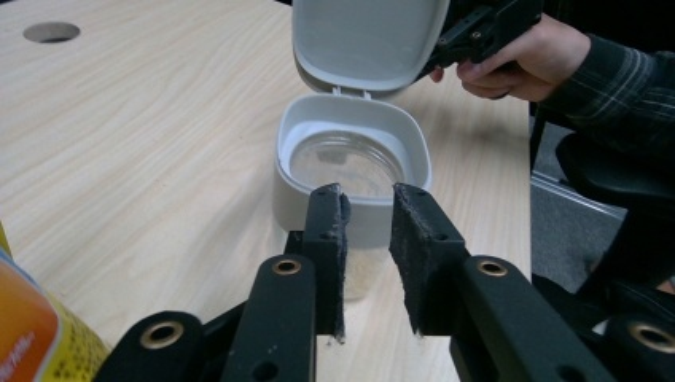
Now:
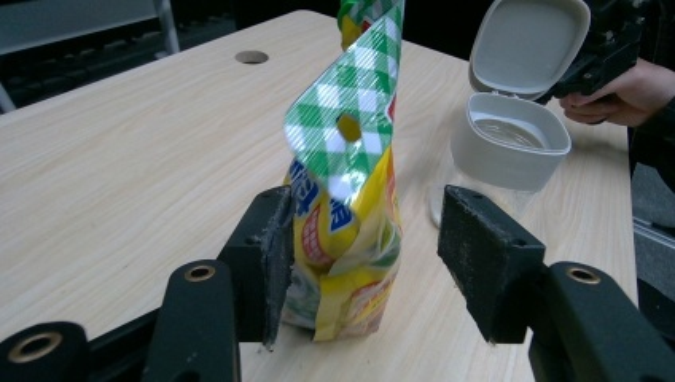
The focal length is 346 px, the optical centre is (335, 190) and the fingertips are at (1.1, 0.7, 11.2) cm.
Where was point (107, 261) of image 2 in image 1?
out of view
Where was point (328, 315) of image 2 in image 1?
out of view
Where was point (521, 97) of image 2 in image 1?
[374, 96]
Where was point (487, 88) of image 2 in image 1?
[325, 84]
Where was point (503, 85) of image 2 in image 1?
[348, 77]
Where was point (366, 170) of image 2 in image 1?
out of view
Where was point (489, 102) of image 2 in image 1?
[327, 107]
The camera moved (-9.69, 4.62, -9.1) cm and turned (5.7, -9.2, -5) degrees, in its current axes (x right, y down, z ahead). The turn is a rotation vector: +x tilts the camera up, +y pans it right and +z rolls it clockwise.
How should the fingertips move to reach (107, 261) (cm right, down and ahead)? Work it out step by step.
In image 1: out of view, so can't triangulate
Depth by eye ≈ 25.0 cm
Right of the camera ≈ -16.7 cm
Down from the camera ≈ 5.2 cm
Offset = (right, down, depth) − fingertips = (-16.7, 5.2, 25.0) − (1.1, 0.7, 11.2) = (-17.8, 4.5, 13.8) cm
If I closed now, would that point be between the fingertips? no
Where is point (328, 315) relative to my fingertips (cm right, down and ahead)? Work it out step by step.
In image 1: out of view, so can't triangulate
Depth by eye ≈ 17.3 cm
Right of the camera = (x − centre x) × depth / focal length = (328 − 335) × 17.3 / 346 = -0.4 cm
Down from the camera = (y − centre y) × depth / focal length = (315 − 190) × 17.3 / 346 = 6.2 cm
Offset = (right, down, depth) − fingertips = (-0.4, 6.2, 17.3) − (1.1, 0.7, 11.2) = (-1.5, 5.5, 6.1) cm
If I closed now, would that point be between the fingertips? no
